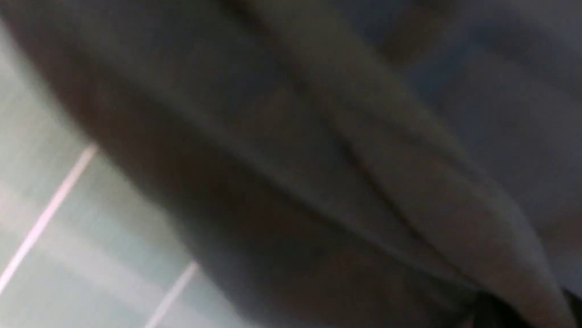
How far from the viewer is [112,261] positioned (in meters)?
0.18

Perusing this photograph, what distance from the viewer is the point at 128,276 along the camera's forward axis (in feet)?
0.58

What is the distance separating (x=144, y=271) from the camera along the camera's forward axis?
0.581 ft

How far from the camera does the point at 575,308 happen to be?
0.331ft

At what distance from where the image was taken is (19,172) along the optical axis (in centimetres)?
16.5

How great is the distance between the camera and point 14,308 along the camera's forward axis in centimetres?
17.8

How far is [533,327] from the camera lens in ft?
0.31

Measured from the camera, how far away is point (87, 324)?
0.18 metres

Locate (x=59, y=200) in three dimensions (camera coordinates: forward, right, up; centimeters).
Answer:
(16.8, -7.3, -1.1)

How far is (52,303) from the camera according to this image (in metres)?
0.18

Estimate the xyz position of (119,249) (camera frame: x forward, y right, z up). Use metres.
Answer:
(0.174, -0.057, -0.028)

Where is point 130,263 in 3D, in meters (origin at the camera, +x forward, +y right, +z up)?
(0.176, -0.054, -0.033)
